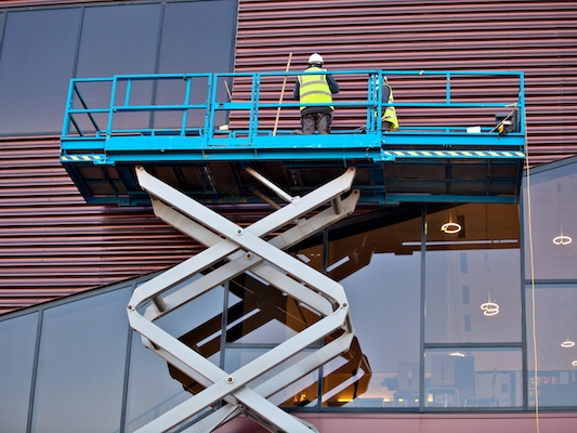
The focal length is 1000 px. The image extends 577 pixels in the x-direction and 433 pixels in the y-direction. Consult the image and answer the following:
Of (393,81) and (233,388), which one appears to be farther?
(393,81)

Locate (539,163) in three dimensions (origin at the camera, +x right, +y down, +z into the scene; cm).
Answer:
(392, -82, 1552)

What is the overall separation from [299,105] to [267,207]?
2.20 metres

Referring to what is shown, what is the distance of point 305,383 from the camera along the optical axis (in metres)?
14.6

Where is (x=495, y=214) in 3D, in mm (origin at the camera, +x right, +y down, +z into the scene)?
(3160, -25, 15211)

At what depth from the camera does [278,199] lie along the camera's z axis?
1505 centimetres

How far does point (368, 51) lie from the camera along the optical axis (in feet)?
54.5

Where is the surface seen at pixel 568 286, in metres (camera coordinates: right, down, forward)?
(4.11, 1.02, 14.60)

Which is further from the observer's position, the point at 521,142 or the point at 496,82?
the point at 496,82

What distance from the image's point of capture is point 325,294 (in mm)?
13060

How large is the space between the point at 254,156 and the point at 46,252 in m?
4.54

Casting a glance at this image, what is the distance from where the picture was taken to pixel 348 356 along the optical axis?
48.1ft

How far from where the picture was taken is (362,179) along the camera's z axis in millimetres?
14487

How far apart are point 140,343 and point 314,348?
8.86ft

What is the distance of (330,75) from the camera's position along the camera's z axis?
15.1 meters

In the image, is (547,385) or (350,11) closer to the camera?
(547,385)

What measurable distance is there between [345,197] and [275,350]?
289 centimetres

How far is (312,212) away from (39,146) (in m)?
5.02

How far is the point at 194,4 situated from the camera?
17.6 m

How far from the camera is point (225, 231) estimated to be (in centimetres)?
1332

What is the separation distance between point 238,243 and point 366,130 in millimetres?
2356
